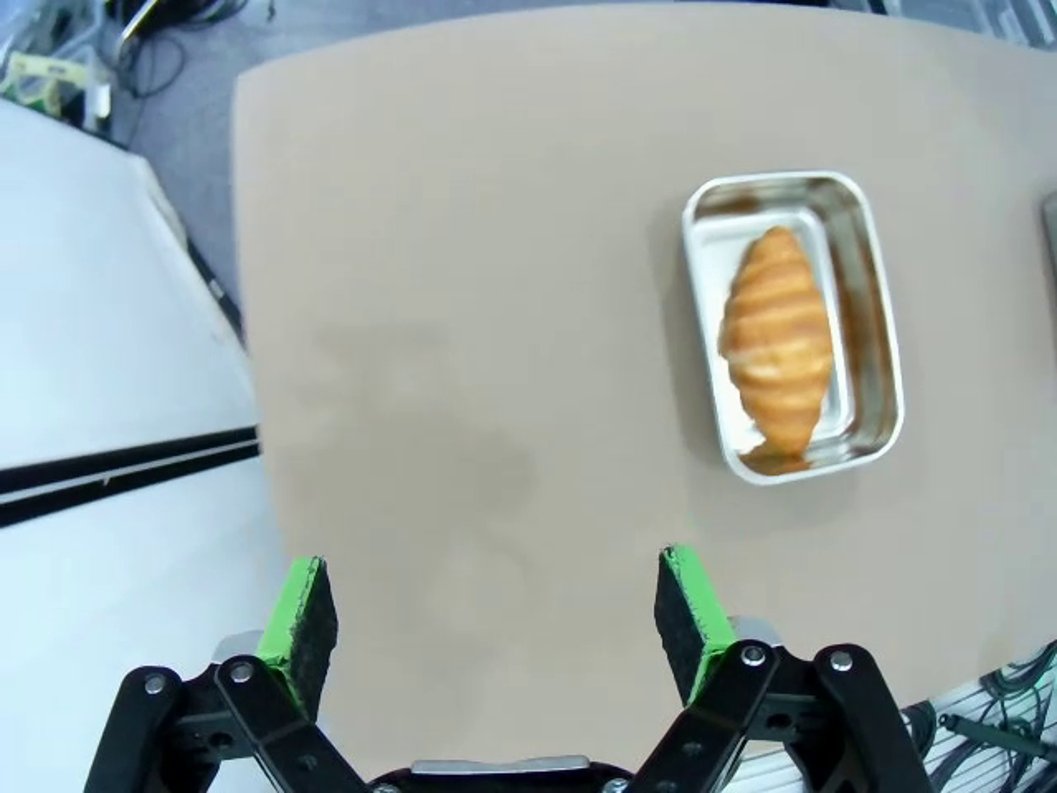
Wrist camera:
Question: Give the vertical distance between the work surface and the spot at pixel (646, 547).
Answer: 0.0 centimeters

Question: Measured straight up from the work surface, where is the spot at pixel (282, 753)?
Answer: 32.9 centimeters

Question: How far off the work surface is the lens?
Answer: 39.8 centimeters

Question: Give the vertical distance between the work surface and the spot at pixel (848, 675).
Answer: 31.1 centimeters

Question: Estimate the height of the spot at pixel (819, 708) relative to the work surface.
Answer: 31.2 centimeters

